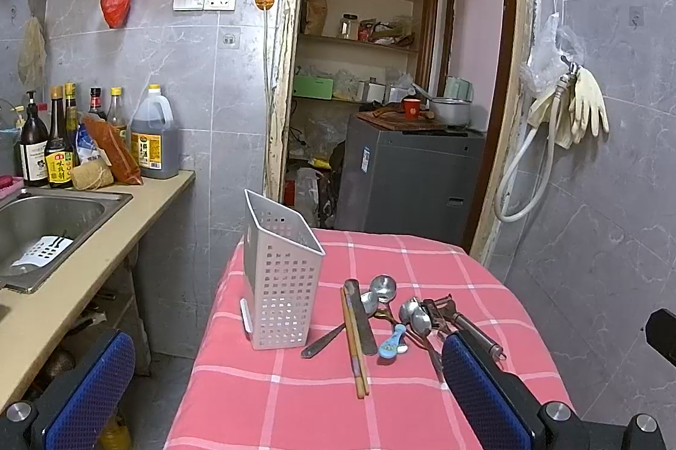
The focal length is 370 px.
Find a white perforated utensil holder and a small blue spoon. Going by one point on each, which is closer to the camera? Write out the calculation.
White perforated utensil holder: at (282, 249), depth ≈ 37.9 cm
Small blue spoon: at (389, 349), depth ≈ 42.0 cm
Comparison: 37.9 < 42.0
Answer: white perforated utensil holder
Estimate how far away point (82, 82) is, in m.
0.926
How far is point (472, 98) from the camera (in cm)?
152.2
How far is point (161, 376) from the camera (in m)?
1.244
